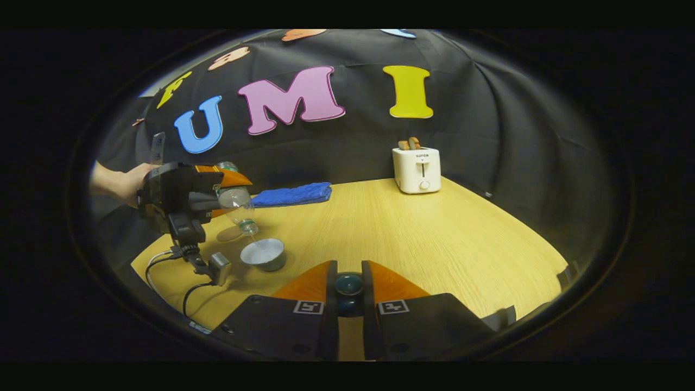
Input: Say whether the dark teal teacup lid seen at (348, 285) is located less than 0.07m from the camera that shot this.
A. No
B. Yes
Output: A
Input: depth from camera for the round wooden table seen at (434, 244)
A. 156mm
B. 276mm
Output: B
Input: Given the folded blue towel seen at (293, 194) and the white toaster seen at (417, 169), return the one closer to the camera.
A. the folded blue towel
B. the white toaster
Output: B
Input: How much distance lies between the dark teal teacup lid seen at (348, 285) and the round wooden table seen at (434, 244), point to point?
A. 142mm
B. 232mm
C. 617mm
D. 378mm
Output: B
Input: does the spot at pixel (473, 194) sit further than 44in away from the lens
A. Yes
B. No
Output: B
